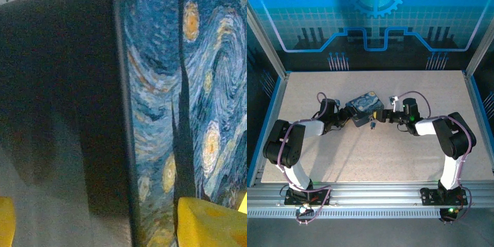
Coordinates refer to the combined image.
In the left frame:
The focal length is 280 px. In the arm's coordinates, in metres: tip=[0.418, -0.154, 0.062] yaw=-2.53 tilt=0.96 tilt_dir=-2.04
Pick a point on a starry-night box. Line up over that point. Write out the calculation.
Starry-night box: at (195, 83)
Going straight down, the gripper lands at: (93, 212)
Offset right in the picture ≈ 0.025 m
Offset up in the picture ≈ 0.043 m
Picture right, in the arm's axes = (cos(yaw), sin(yaw)) = (cos(-2.53), sin(-2.53)) = (-0.819, -0.574)
Picture up, in the arm's axes = (-sin(yaw), cos(yaw)) = (0.574, -0.819)
Move = offset right × picture right + offset up × picture up = 0.025 × (-0.819, -0.574) + 0.043 × (0.574, -0.819) = (0.004, -0.050) m
Target = tip + move = (0.418, -0.154) + (0.004, -0.050) = (0.422, -0.204) m
Distance to move = √(0.004² + (-0.050)²) = 0.050 m
Already lined up (within 0.02 m)? 0.050 ≥ 0.02, so no
